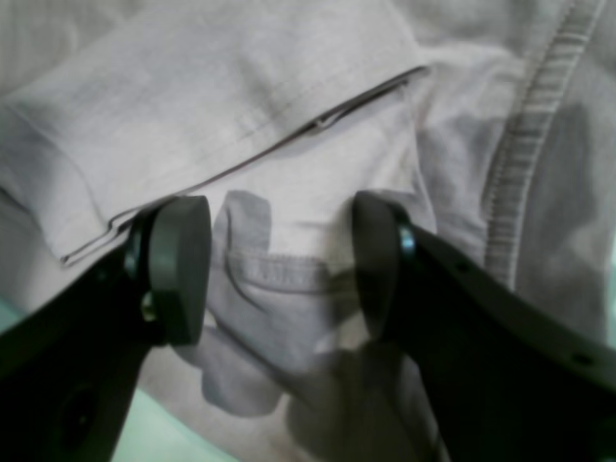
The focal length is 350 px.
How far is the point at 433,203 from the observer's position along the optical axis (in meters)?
0.12

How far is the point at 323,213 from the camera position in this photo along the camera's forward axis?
118 millimetres

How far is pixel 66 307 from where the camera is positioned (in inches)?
2.53

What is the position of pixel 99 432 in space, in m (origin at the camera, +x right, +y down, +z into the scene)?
(-0.043, 0.041, 0.068)

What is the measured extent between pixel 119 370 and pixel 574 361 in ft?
0.27

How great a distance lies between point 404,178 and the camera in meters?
0.12

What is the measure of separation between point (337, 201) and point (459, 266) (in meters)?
0.05

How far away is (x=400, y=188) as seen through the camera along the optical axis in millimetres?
120

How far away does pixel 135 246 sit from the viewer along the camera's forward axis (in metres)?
0.08

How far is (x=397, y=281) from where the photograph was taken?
3.40 inches

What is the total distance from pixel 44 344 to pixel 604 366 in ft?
0.28

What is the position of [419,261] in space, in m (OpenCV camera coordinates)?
(0.026, 0.007, 0.085)

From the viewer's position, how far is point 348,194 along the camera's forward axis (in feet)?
0.39

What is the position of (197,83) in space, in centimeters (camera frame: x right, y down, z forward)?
(-3.8, -5.0, 11.7)

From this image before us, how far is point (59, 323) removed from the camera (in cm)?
6.0
